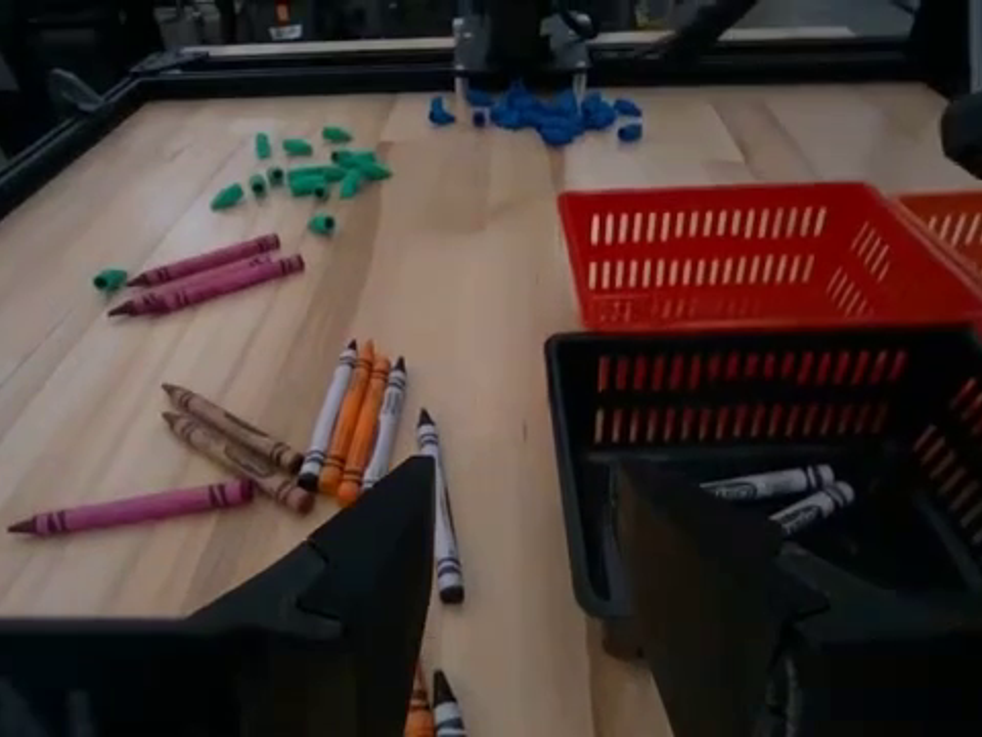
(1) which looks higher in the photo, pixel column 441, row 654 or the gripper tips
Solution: The gripper tips are higher in the photo.
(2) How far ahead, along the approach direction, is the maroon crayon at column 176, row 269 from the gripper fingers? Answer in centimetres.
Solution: The maroon crayon at column 176, row 269 is 28.7 cm ahead.
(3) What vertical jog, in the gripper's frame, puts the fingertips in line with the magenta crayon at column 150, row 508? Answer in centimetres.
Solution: The gripper should go 8.1 cm down.
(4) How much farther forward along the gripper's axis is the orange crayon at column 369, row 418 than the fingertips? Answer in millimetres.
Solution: About 166 mm along the axis.
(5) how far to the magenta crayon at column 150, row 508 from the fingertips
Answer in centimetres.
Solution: About 20.3 cm.
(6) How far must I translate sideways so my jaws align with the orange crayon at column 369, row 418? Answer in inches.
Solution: 2.2 in left or so.
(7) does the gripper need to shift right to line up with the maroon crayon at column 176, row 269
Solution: nope
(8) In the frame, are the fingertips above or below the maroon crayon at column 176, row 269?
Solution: The fingertips appear below the maroon crayon at column 176, row 269 in the frame.
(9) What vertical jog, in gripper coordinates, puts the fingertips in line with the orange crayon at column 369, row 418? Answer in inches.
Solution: Shift 2.4 in down.
